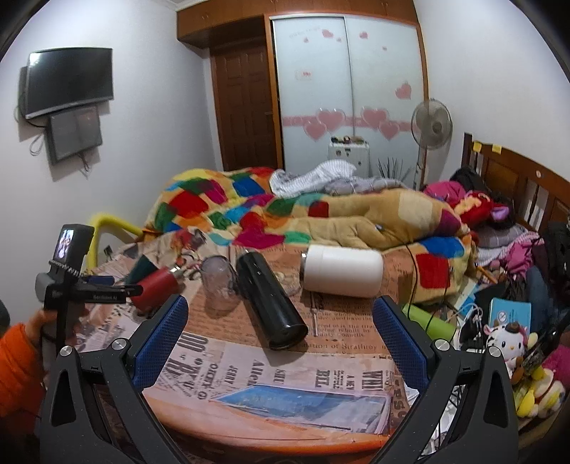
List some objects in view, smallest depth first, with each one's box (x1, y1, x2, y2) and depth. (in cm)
- black bottle: [236, 252, 308, 350], 28.8 cm
- white bottle: [300, 245, 383, 298], 33.9 cm
- colorful patchwork blanket: [382, 234, 475, 304], 51.1 cm
- colorful patchwork blanket: [146, 167, 466, 250], 96.0 cm
- electric fan: [411, 99, 452, 184], 123.7 cm

